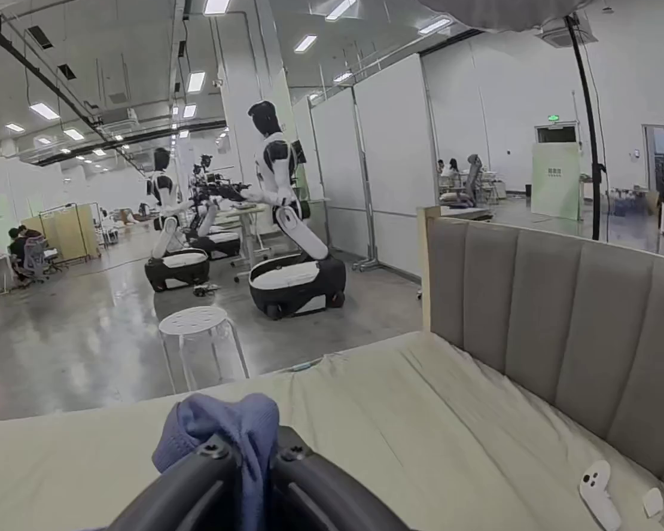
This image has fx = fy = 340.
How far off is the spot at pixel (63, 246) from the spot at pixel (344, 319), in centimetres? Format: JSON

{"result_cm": 675.6}

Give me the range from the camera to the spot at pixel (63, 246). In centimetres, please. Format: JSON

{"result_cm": 574.5}

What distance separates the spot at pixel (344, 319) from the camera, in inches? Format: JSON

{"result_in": 93.6}

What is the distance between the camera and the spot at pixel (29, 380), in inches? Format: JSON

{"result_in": 65.2}

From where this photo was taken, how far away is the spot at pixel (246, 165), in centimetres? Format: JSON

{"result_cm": 562.0}

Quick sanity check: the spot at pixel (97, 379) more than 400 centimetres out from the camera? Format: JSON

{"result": false}

